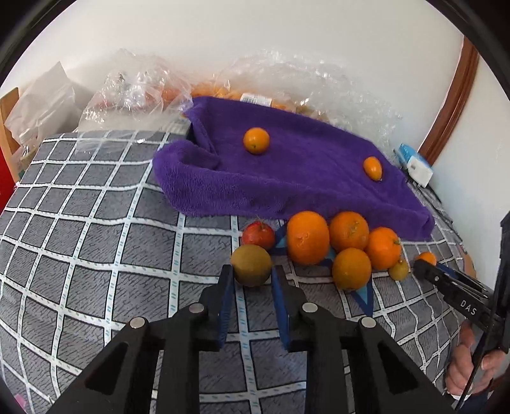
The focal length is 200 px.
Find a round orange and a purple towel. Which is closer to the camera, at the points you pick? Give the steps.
Round orange: pixel (307, 227), depth ≈ 12.8 cm
Purple towel: pixel (310, 167), depth ≈ 23.5 cm
Compare the depths: 12.8 < 23.5
Closer to the camera: round orange
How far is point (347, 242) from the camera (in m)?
0.146
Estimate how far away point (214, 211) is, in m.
0.151
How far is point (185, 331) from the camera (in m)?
0.061
